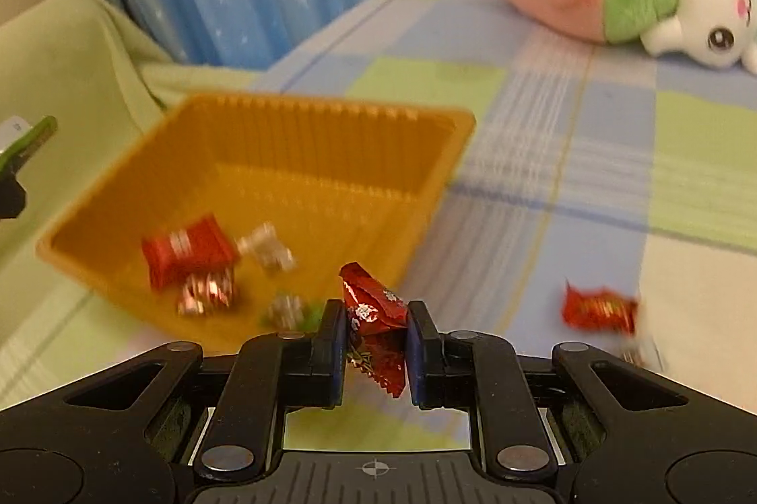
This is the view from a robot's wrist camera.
Since the tray located at column 347, row 177 won't move, the red candy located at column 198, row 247 must go to the right in the image to meet it.
Relative to the tray located at column 347, row 177, the red packet located at column 374, row 308 is, in the camera's directions, 0.02 metres right, 0.04 metres down and 0.27 metres back.
the red packet is the destination; in depth from the camera, the red candy goes closer
